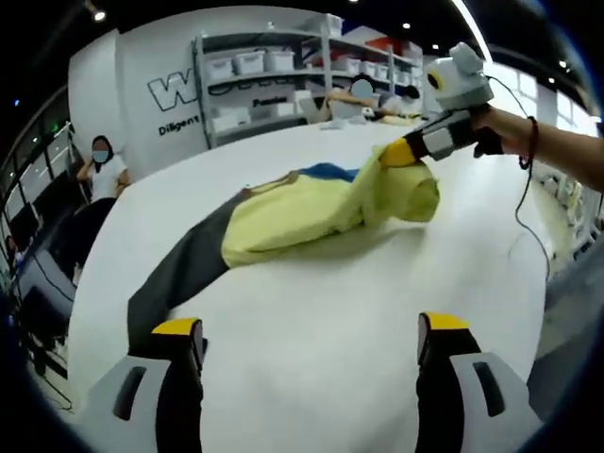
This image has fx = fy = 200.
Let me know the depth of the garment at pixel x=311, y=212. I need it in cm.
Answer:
32 centimetres
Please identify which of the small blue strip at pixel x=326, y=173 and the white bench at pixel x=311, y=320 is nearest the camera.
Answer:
the white bench
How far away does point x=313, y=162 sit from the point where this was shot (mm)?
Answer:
520 millimetres
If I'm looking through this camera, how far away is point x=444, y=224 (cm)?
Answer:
27 centimetres
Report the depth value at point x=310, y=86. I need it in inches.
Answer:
100 inches
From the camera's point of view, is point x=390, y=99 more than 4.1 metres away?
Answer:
no
